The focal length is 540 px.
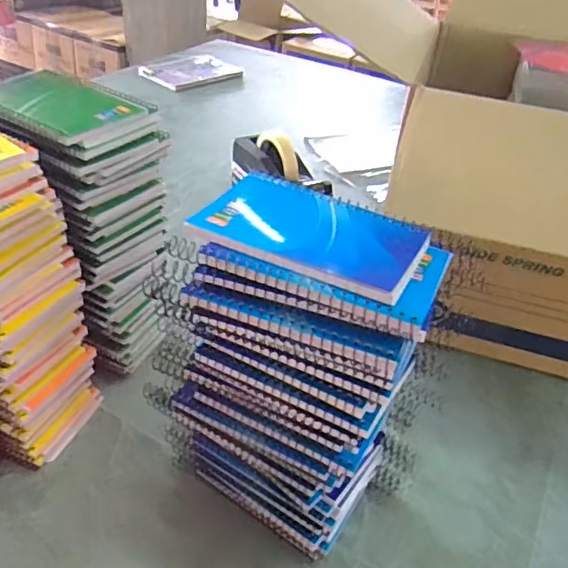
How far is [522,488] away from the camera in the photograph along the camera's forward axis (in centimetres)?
50.8

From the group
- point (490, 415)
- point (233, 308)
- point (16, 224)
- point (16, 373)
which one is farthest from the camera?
point (490, 415)

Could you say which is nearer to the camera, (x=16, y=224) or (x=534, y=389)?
(x=16, y=224)

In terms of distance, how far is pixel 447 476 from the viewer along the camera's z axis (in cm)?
50.1

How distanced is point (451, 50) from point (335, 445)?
67.6cm

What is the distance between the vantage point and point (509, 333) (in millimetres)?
613

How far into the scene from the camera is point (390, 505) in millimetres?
480

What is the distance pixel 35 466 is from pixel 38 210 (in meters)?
0.241

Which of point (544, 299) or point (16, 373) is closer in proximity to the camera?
point (16, 373)

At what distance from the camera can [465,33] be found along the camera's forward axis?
30.81 inches

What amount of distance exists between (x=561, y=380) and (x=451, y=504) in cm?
23.0

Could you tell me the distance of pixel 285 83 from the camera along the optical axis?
1.410 metres

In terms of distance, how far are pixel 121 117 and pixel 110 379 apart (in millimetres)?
273

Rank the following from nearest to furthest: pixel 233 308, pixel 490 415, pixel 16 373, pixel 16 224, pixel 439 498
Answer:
pixel 233 308 < pixel 16 224 < pixel 16 373 < pixel 439 498 < pixel 490 415

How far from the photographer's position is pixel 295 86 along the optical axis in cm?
137.6

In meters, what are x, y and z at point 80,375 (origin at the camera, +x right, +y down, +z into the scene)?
(-0.191, 0.086, 0.505)

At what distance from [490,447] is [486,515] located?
7.8 centimetres

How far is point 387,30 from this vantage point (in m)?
0.718

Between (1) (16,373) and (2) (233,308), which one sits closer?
(2) (233,308)

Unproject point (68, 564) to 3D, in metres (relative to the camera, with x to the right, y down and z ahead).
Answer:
(-0.170, 0.221, 0.424)

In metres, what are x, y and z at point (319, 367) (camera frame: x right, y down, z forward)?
(0.022, 0.052, 0.334)

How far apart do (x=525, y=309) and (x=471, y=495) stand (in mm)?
213

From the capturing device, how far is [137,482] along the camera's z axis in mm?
484
